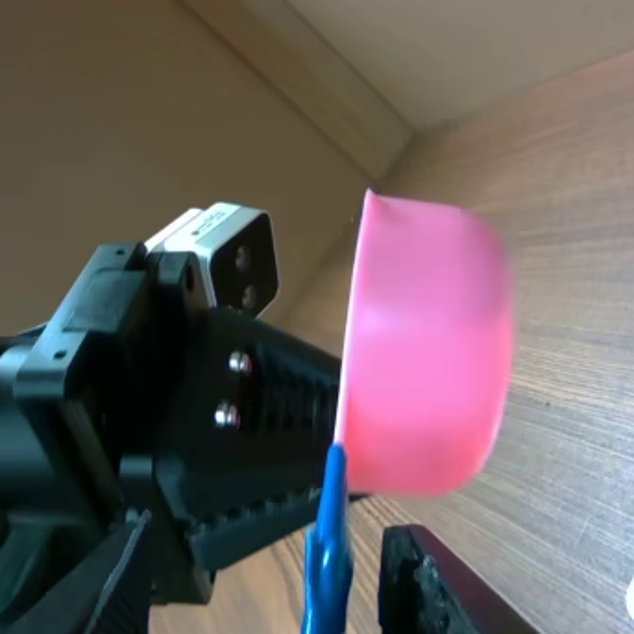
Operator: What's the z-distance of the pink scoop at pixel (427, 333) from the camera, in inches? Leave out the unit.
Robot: 4.7
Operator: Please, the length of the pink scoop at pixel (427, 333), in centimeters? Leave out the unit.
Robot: 6.5
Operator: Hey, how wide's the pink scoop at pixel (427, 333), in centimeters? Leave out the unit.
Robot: 3.4
